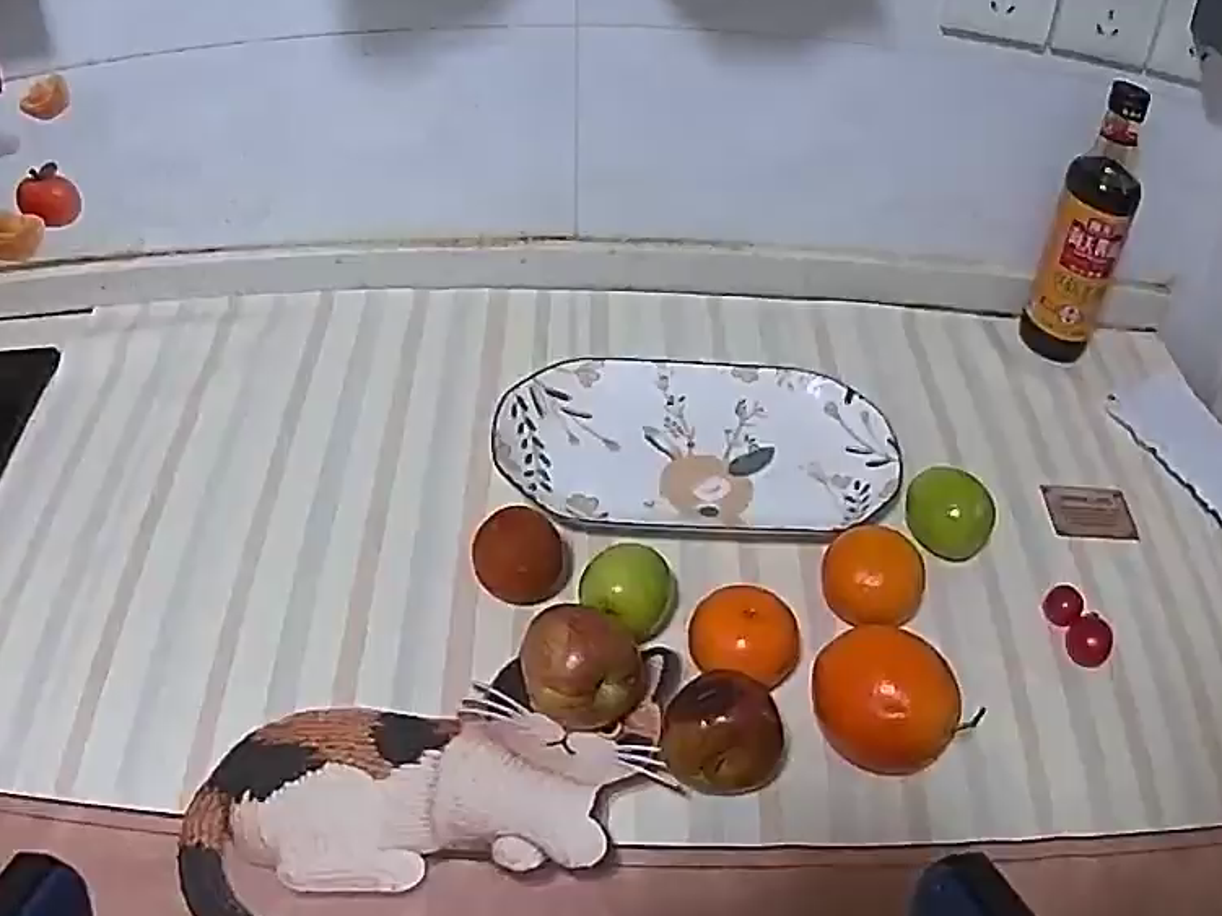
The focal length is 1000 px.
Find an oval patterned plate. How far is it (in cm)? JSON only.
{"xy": [702, 444], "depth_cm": 65.7}
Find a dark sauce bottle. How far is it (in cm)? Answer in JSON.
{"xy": [1084, 238], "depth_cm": 62.4}
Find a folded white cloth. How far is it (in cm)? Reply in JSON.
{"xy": [1193, 449], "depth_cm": 62.9}
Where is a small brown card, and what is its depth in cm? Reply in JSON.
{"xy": [1092, 510], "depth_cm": 61.7}
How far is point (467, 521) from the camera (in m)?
0.631
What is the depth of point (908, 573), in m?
0.541
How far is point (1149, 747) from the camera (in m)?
0.501
